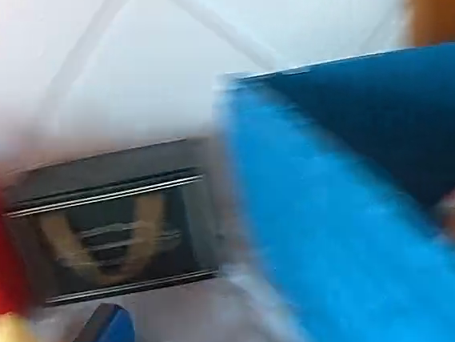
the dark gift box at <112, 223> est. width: 19.9 cm
